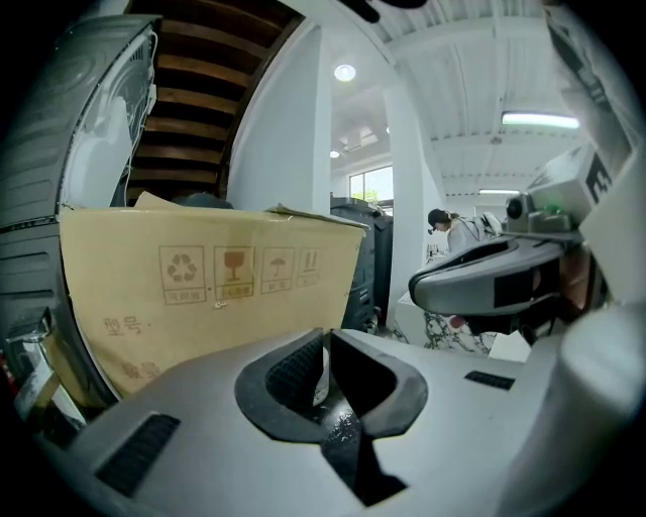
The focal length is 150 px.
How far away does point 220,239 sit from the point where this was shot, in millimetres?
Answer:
151 millimetres.
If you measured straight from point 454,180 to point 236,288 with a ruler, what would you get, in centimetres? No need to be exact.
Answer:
518 centimetres.
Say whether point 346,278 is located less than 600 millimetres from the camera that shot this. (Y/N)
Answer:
Y.
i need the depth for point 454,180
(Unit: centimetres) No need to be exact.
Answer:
317 centimetres.
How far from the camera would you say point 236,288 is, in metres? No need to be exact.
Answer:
0.17 metres.
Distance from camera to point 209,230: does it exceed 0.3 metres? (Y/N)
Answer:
N.
